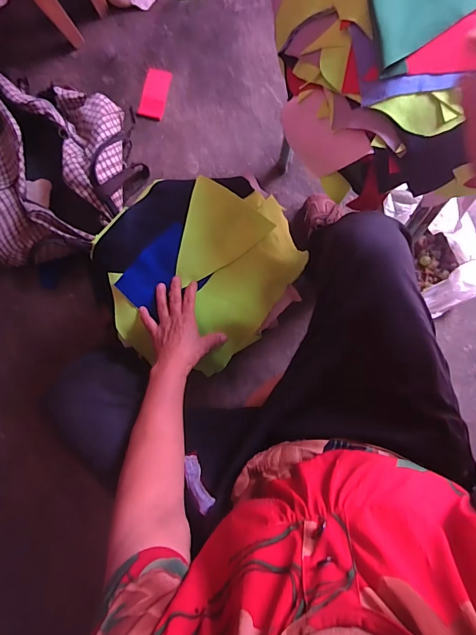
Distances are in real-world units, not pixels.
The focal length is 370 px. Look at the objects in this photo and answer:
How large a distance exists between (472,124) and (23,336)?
95.4cm

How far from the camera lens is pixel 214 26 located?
0.896m

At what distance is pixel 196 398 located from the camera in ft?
2.876

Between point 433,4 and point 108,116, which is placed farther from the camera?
point 108,116

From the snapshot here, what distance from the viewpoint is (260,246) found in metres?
0.599

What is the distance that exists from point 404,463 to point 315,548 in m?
0.127

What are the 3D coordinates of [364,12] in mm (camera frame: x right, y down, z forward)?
(133, -321, 394)

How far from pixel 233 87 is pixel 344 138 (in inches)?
22.78

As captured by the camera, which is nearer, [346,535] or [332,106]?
[346,535]

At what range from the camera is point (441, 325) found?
33.05 inches

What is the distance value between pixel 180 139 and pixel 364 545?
0.898 m

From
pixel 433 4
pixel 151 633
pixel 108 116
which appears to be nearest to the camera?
pixel 151 633

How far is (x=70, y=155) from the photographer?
82.5cm

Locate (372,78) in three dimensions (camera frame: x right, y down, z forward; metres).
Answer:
(0.146, -0.259, 0.405)

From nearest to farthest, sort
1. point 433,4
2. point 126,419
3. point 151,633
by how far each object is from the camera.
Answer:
point 151,633
point 433,4
point 126,419

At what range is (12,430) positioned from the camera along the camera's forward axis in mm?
906

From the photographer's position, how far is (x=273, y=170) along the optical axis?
879 millimetres

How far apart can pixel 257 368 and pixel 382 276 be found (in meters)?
0.478

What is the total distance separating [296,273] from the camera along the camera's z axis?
23.81 inches

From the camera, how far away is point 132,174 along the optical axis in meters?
0.879

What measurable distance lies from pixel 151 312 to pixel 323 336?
0.910 ft

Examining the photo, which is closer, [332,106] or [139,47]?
[332,106]

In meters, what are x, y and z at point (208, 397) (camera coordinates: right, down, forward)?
(-0.070, 0.188, 0.885)
